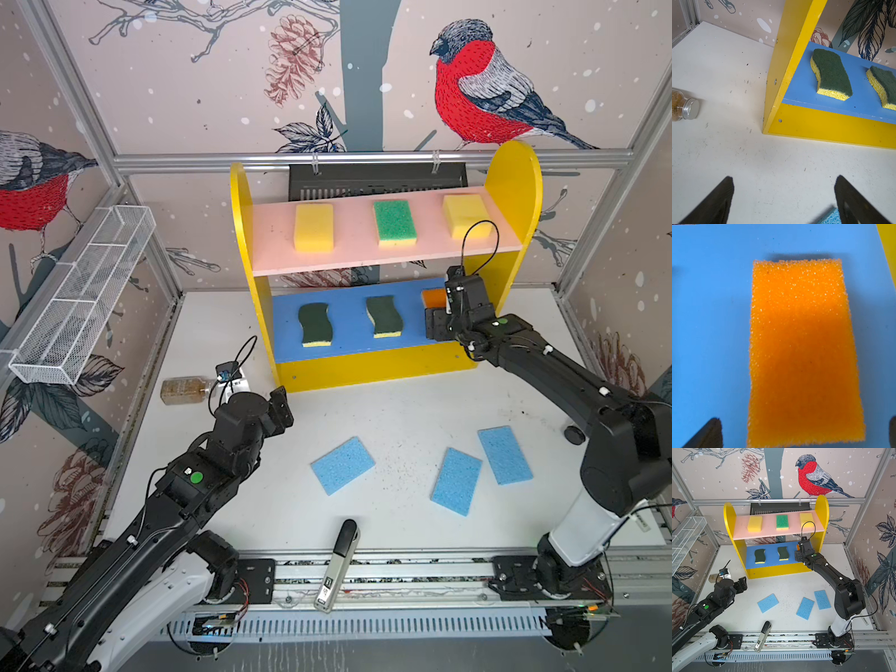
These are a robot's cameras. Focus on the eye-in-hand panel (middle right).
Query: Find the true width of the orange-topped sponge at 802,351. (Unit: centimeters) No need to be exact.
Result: I'd estimate 7 centimeters.
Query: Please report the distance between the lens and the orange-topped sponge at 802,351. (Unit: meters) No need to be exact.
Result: Close to 0.13 meters.
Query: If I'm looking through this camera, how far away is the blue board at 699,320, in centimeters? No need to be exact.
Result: The depth is 15 centimeters.
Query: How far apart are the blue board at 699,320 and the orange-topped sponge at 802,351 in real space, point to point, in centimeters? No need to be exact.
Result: Best guess: 8 centimeters.
